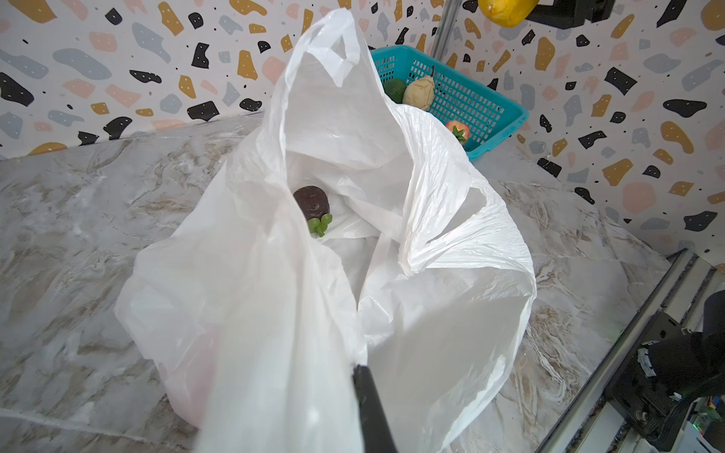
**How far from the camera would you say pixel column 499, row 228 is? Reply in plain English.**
Pixel column 499, row 228 sits about 20.3 centimeters away.

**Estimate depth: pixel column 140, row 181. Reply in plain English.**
The depth is 41.8 centimeters.

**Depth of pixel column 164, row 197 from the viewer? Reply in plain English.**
That's 40.7 centimeters.

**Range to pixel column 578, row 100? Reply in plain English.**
It's about 56.0 centimeters away.

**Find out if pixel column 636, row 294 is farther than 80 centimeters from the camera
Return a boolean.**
False

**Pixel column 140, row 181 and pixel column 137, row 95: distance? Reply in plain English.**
17.1 centimeters

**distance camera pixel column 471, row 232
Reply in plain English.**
Around 19.2 centimeters.

